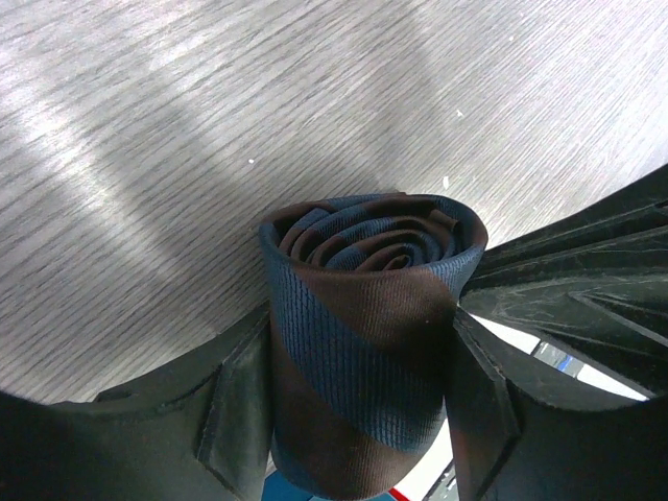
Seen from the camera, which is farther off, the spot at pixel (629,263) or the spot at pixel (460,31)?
spot at pixel (460,31)
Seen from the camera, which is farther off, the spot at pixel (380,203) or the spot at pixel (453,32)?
spot at pixel (453,32)
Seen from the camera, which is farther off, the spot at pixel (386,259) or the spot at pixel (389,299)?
spot at pixel (386,259)
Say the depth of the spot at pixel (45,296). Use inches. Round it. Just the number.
4
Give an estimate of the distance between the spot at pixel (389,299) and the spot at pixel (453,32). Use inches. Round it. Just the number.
5
